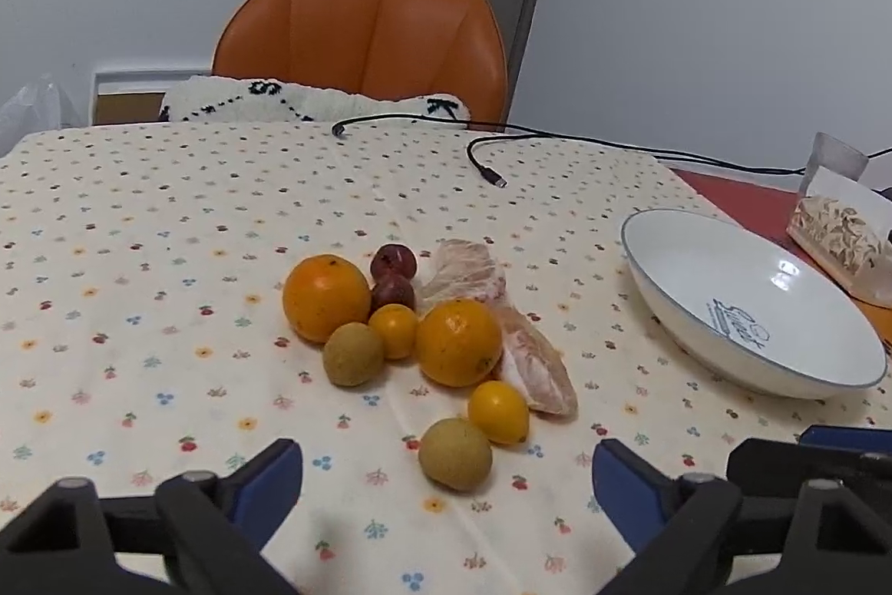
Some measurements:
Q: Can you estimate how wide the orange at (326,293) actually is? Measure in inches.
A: 1.6
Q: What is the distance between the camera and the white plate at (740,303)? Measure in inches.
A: 15.2
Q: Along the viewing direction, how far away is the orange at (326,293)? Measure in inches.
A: 9.9
